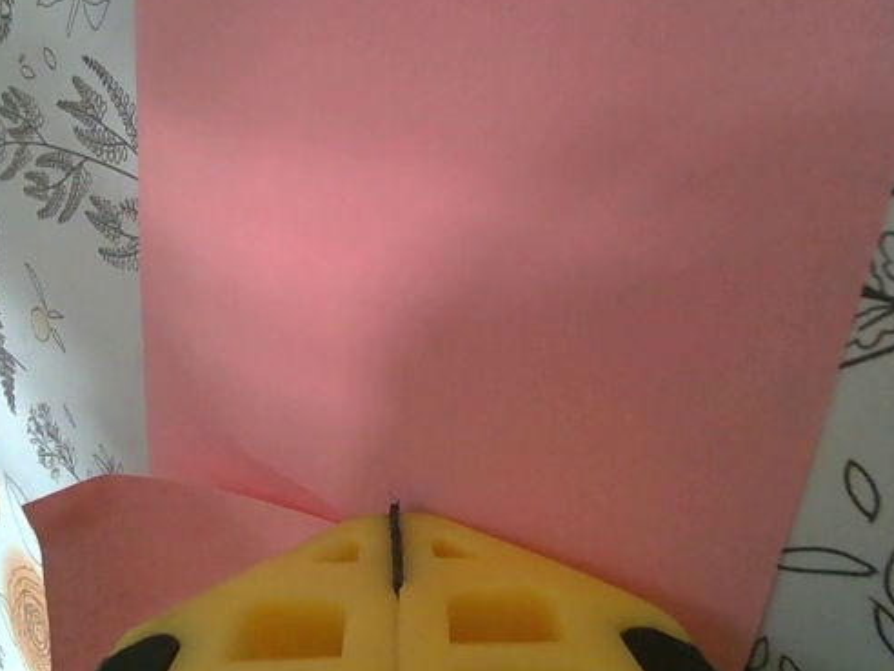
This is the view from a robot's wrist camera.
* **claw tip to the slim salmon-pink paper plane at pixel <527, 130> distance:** 5.6cm
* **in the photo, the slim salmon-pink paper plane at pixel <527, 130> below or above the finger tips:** above
